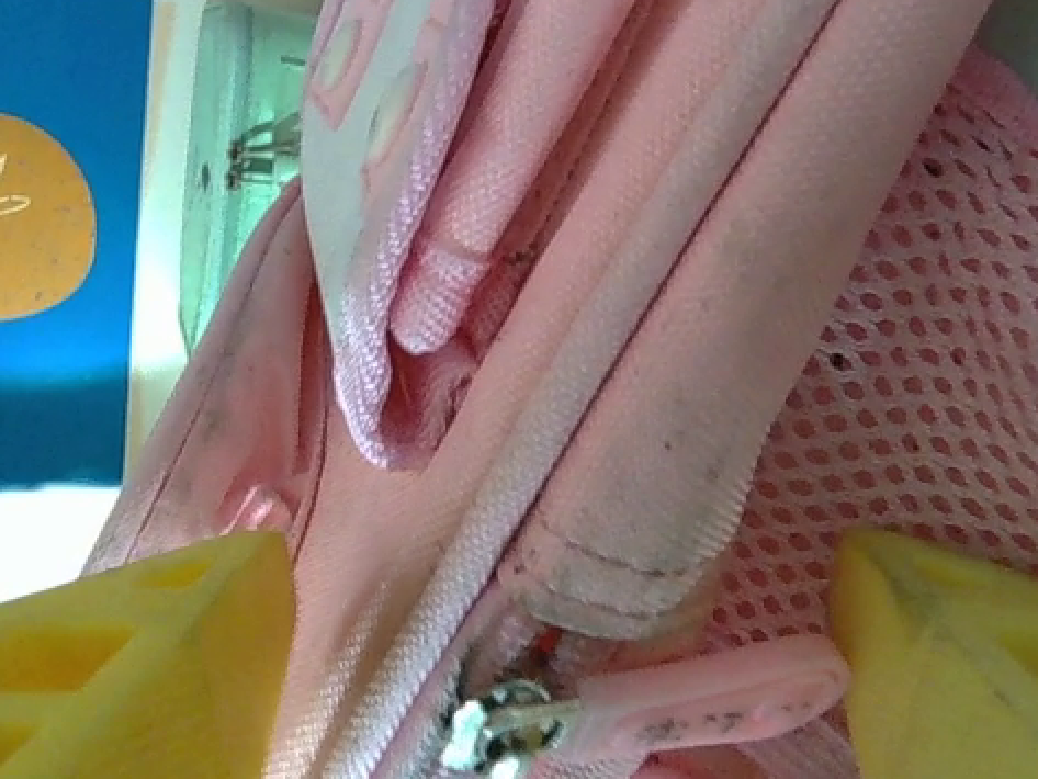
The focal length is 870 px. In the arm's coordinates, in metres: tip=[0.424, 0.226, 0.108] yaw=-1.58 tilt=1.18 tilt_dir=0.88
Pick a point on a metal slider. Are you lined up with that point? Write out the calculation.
Metal slider: pixel (494, 734)
Spot straight below the gripper: (561, 573)
Error right in the picture ≈ 0.011 m, ignoring height (the point only appears left of the landing spot because of the viewpoint)
Error up in the picture ≈ -0.012 m
Picture right, in the arm's axes = (cos(yaw), sin(yaw)) = (cos(-1.58), sin(-1.58)) = (-0.009, -1.000)
Picture up, in the arm's axes = (-sin(yaw), cos(yaw)) = (1.000, -0.009)
Move = error right × picture right + error up × picture up = 0.011 × (-0.009, -1.000) + (-0.012) × (1.000, -0.009) = (-0.012, -0.011) m
New position = tip + move = (0.424, 0.226) + (-0.012, -0.011) = (0.412, 0.215) m
Length of the move = √((-0.012)² + (-0.011)²) = 0.016 m
Lined up (within 0.02 m)? 0.016 < 0.02, so yes
